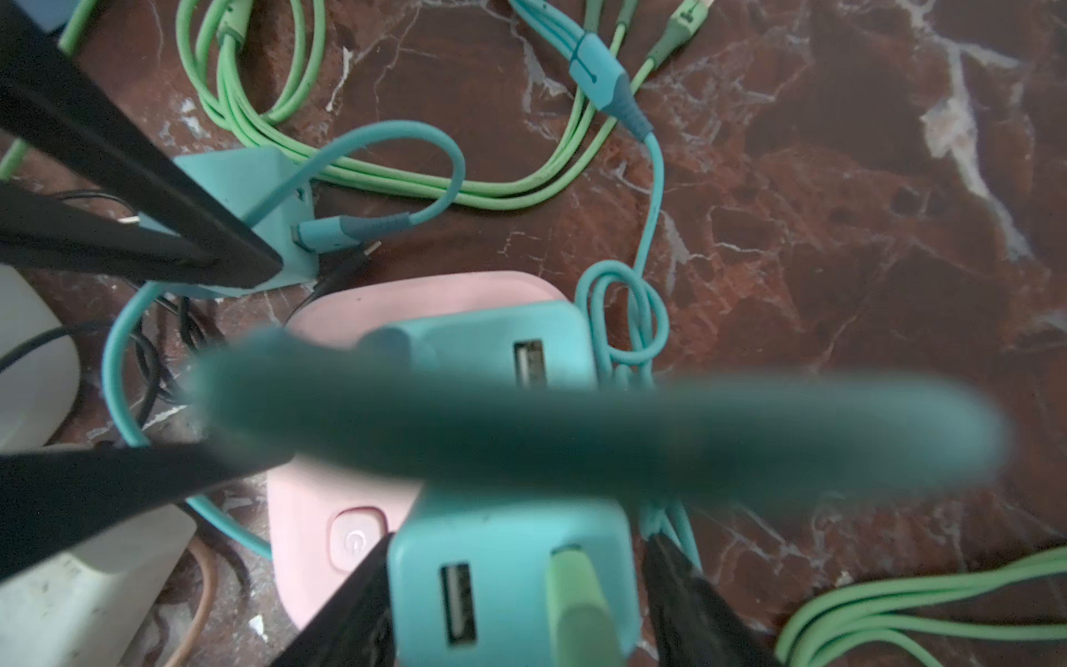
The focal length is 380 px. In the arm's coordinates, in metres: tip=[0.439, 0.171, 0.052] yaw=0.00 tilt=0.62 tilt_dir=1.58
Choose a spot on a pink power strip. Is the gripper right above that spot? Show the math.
Pink power strip: pixel (335, 510)
Where the gripper would land: (515, 549)
Gap right in the picture ≈ -0.051 m
Gap up in the picture ≈ 0.005 m
Picture right, in the arm's axes = (cos(yaw), sin(yaw)) = (cos(0.00), sin(0.00)) = (1.000, 0.000)
Picture up, in the arm's axes = (-sin(yaw), cos(yaw)) = (0.000, 1.000)
Move = gap right × picture right + gap up × picture up = -0.051 × (1.000, 0.000) + 0.005 × (0.000, 1.000) = (-0.051, 0.005) m
Target = tip + move = (0.439, 0.171) + (-0.051, 0.005) = (0.388, 0.176) m
Distance to move = √((-0.051)² + 0.005²) = 0.051 m
Lined up (within 0.02 m)? 0.051 ≥ 0.02, so no
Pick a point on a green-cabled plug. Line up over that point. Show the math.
Green-cabled plug: pixel (676, 38)
Where the gripper would land: (515, 549)
Gap right in the picture ≈ 0.063 m
Gap up in the picture ≈ 0.166 m
Picture right, in the arm's axes = (cos(yaw), sin(yaw)) = (cos(0.00), sin(0.00)) = (1.000, 0.000)
Picture up, in the arm's axes = (-sin(yaw), cos(yaw)) = (0.000, 1.000)
Move = gap right × picture right + gap up × picture up = 0.063 × (1.000, 0.000) + 0.166 × (0.000, 1.000) = (0.063, 0.166) m
Target = tip + move = (0.439, 0.171) + (0.063, 0.166) = (0.502, 0.337) m
Distance to move = √(0.063² + 0.166²) = 0.178 m
Lined up to begin with (within 0.02 m)? 0.178 ≥ 0.02, so no
